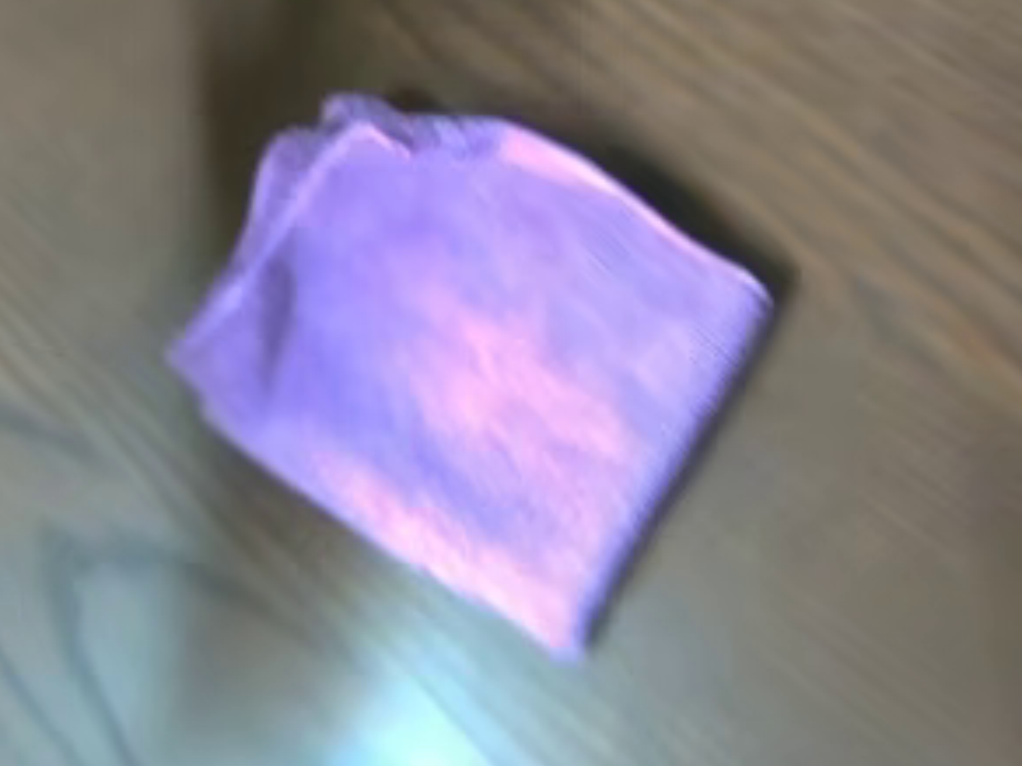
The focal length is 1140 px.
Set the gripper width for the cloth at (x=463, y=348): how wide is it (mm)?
152 millimetres.
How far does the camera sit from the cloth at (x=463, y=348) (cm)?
33.9 centimetres.
